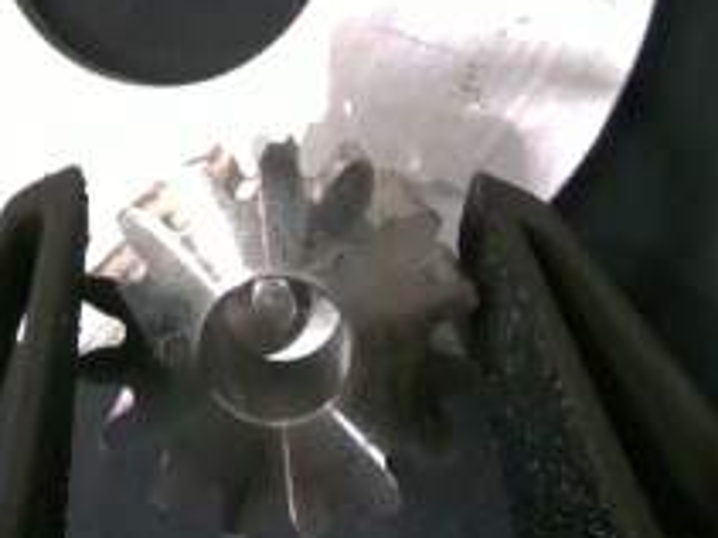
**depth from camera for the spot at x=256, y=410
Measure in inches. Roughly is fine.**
about 4 in

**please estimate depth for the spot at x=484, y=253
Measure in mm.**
about 121 mm

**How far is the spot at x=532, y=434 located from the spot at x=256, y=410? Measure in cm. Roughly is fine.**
about 3 cm

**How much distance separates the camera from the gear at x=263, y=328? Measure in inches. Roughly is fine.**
about 5 in

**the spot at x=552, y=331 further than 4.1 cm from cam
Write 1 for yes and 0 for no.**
1

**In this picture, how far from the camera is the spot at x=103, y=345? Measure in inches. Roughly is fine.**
about 4 in

